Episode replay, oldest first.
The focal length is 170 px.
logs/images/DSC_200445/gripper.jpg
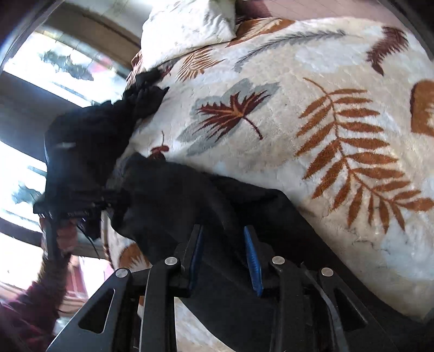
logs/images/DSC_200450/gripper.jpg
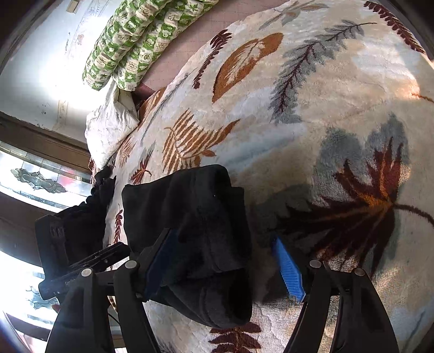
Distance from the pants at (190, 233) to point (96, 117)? approx. 86.7 cm
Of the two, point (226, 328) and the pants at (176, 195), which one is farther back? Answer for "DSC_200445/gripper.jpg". the pants at (176, 195)
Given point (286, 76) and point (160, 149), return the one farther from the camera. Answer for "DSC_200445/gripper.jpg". point (160, 149)
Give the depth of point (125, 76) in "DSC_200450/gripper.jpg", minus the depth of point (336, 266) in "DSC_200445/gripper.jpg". 27.9 cm
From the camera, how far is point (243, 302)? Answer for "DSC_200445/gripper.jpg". approx. 12.4 cm
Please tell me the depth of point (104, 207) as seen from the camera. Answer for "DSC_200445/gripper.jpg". approx. 21.4 cm
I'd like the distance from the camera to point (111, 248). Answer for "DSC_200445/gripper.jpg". approx. 30.0 cm
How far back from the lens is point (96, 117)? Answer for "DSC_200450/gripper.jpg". approx. 61.2 cm
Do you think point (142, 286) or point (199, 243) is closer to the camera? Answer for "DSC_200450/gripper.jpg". point (142, 286)
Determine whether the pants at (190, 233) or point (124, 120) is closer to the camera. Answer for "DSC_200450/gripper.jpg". the pants at (190, 233)
